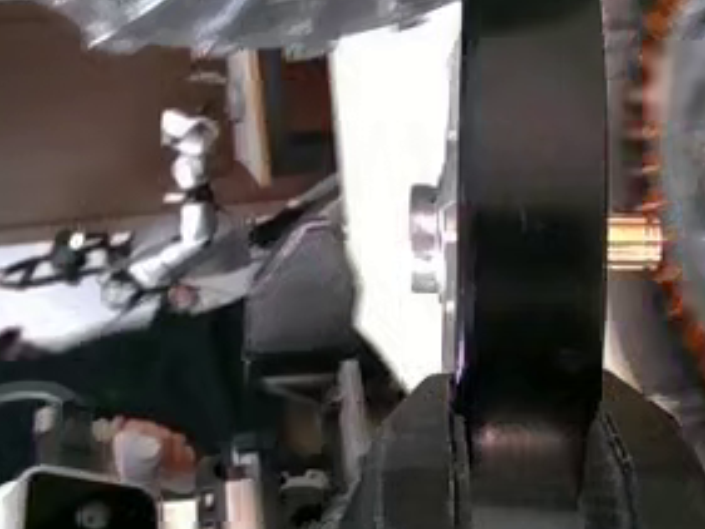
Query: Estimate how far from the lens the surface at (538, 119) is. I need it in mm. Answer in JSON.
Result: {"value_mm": 85}
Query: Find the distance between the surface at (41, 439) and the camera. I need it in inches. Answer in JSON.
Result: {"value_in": 11.2}
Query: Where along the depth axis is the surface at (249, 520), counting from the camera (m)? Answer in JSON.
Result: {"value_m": 0.257}
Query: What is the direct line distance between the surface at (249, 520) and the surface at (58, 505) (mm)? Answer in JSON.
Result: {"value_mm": 47}
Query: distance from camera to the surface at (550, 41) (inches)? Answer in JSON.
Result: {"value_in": 3.4}
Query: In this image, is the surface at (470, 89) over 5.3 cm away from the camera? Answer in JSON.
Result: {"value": true}
